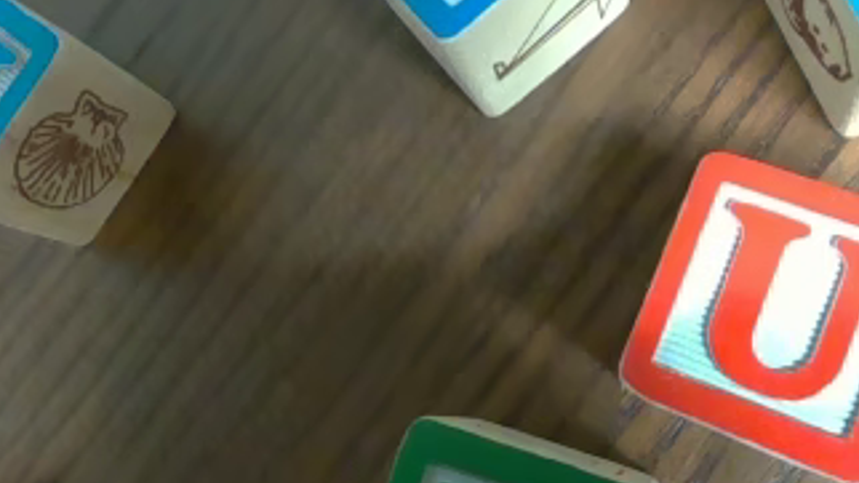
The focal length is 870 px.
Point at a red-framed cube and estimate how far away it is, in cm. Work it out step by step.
Location: (804, 281)
Endpoints: (743, 437), (840, 191)
Size in pixels = √((840 - 743)² + (437 - 191)²) = 264 px
Physical size ≈ 3.0 cm
Distance from the camera = focal length · physical size / size in pixels = 870 · 3.0 / 264 = 9.9 cm
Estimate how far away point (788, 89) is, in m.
0.131
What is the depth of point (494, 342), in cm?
13.3
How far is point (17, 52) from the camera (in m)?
0.126
